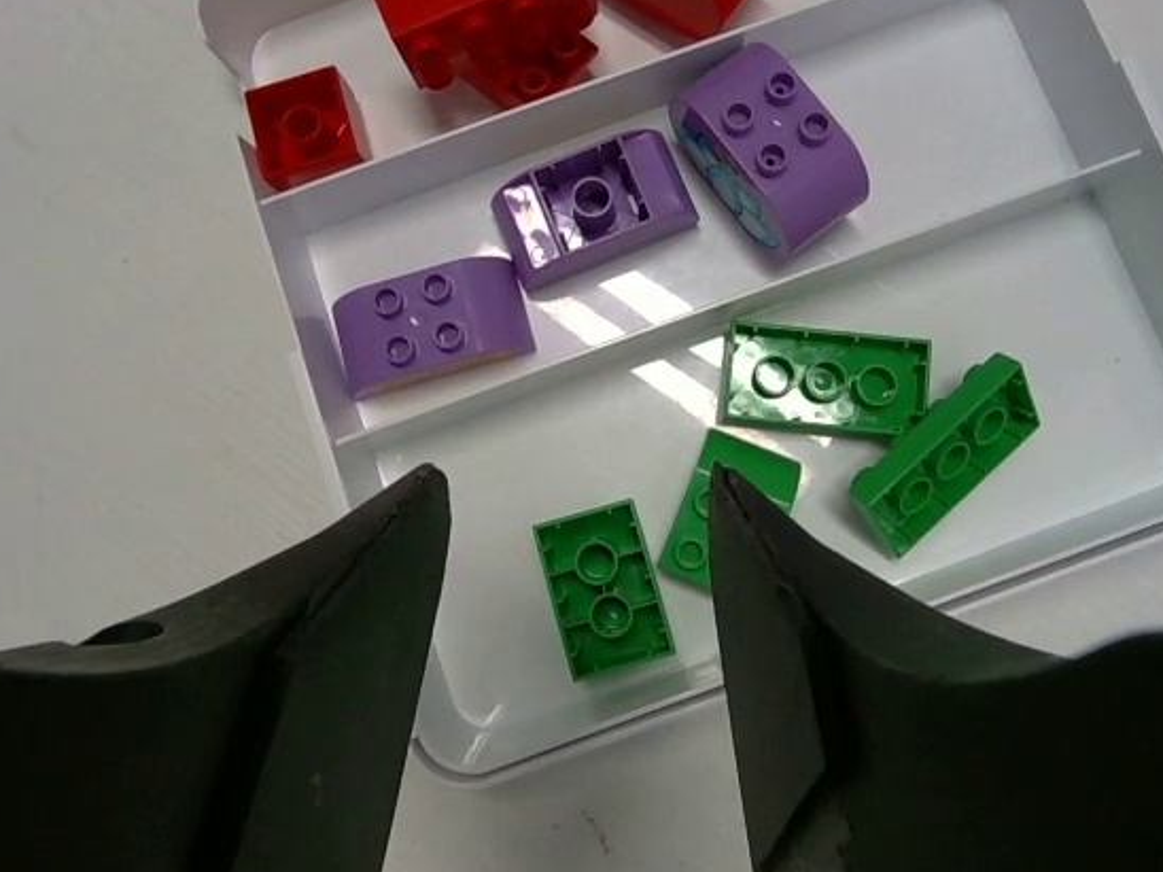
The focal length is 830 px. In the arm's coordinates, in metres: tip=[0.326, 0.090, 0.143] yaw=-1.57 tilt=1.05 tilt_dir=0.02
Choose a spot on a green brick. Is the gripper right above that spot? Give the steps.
Green brick: pixel (973, 429)
Going straight down, the gripper lands at: (600, 505)
Gap right in the image: about 0.113 m
Gap up in the image: about 0.023 m
Image right, in the arm's axes = (cos(yaw), sin(yaw)) = (cos(-1.57), sin(-1.57)) = (0.001, -1.000)
Image up, in the arm's axes = (-sin(yaw), cos(yaw)) = (1.000, 0.001)
Move = gap right * image right + gap up * image up = 0.113 * (0.001, -1.000) + 0.023 * (1.000, 0.001) = (0.023, -0.113) m
New position = tip + move = (0.326, 0.090) + (0.023, -0.113) = (0.349, -0.023) m
Distance to move = sqrt(0.023^2 + (-0.113)^2) = 0.115 m
Lined up (within 0.02 m)? 0.115 >= 0.02, so no
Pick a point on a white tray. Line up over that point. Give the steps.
White tray: pixel (1028, 228)
Going straight down, the gripper lands at: (600, 505)
Gap right in the image: about 0.144 m
Gap up in the image: about 0.095 m
Image right, in the arm's axes = (cos(yaw), sin(yaw)) = (cos(-1.57), sin(-1.57)) = (0.001, -1.000)
Image up, in the arm's axes = (-sin(yaw), cos(yaw)) = (1.000, 0.001)
Move = gap right * image right + gap up * image up = 0.144 * (0.001, -1.000) + 0.095 * (1.000, 0.001) = (0.095, -0.144) m
New position = tip + move = (0.326, 0.090) + (0.095, -0.144) = (0.421, -0.054) m
Distance to move = sqrt(0.095^2 + (-0.144)^2) = 0.173 m
Lined up to begin with (within 0.02 m)? 0.173 >= 0.02, so no
